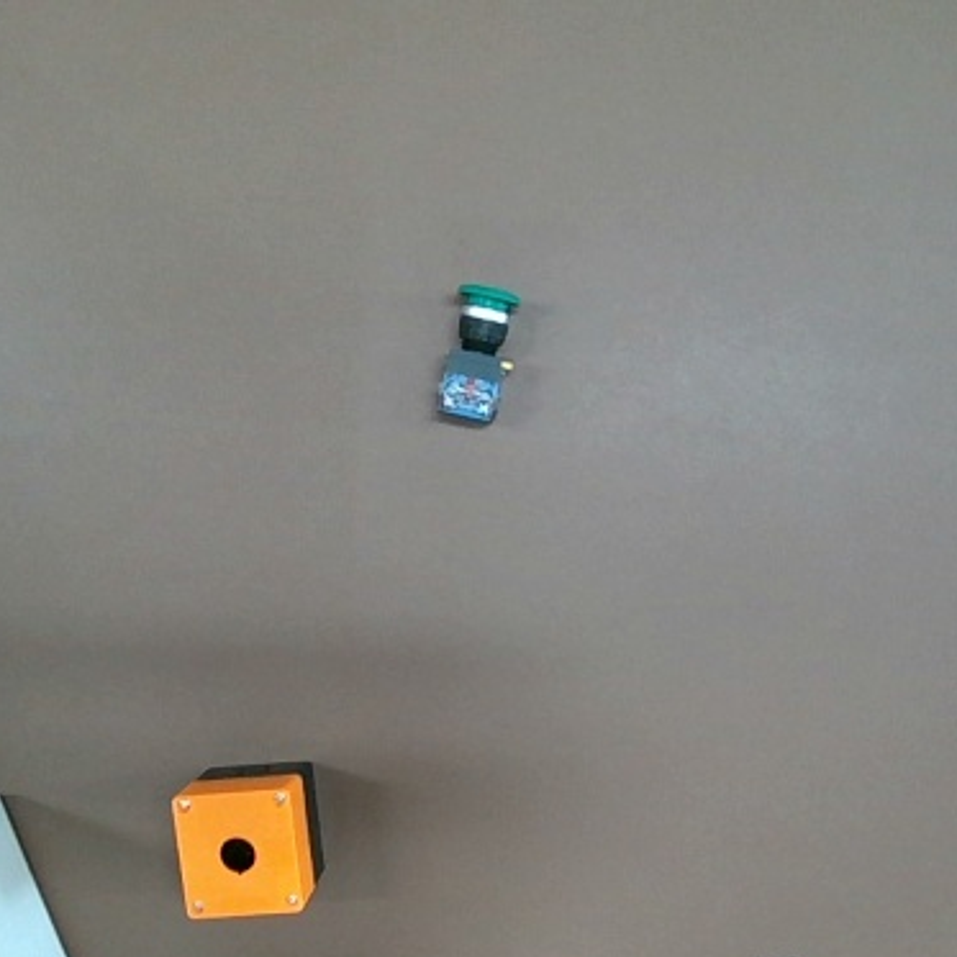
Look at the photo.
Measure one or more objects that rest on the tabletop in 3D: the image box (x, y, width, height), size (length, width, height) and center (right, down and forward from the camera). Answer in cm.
orange black box: [172, 762, 151, 157]; [8.4, 8.1, 6.3]; [-13.9, 22.2, 61.2] cm

